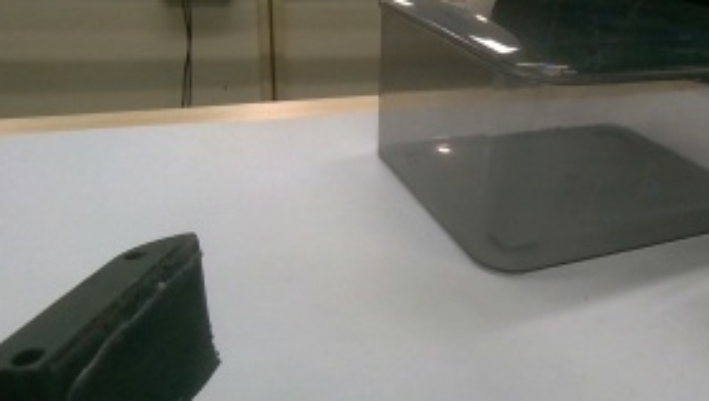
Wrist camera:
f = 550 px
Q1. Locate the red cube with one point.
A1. Red cube not visible

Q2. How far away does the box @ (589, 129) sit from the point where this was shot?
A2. 22.4 cm

